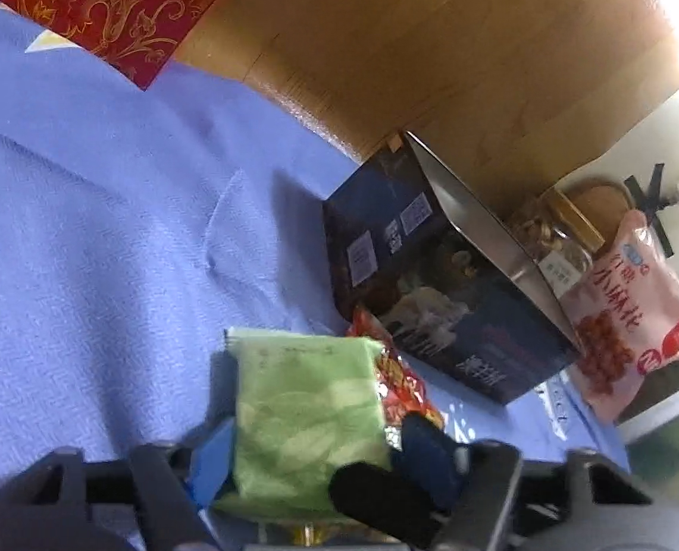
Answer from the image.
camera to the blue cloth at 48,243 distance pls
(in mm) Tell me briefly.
About 134 mm.
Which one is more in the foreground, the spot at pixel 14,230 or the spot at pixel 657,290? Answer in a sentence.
The spot at pixel 14,230 is closer to the camera.
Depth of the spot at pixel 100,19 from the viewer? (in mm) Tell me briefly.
Estimated at 209 mm.
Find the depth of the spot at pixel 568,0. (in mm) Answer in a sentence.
The camera is 322 mm from the spot at pixel 568,0.
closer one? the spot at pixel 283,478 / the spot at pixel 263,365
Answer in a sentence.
The spot at pixel 283,478 is closer to the camera.
